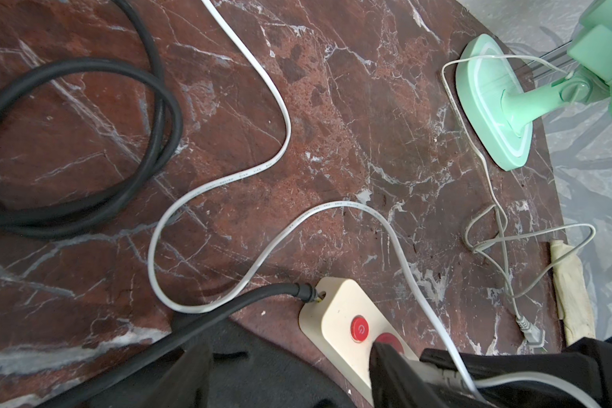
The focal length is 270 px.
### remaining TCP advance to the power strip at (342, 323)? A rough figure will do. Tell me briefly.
Looks like 0.07 meters.

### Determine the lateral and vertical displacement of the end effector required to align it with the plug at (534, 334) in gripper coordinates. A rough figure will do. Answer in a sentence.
The sideways and vertical offset from the gripper's axis to the plug at (534, 334) is 0.33 meters right and 0.22 meters down.

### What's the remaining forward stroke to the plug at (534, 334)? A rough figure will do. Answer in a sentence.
That'd be 0.19 meters.

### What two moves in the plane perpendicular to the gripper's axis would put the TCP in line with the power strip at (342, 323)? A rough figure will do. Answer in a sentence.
The gripper should go 0.04 meters right and 0.06 meters down.

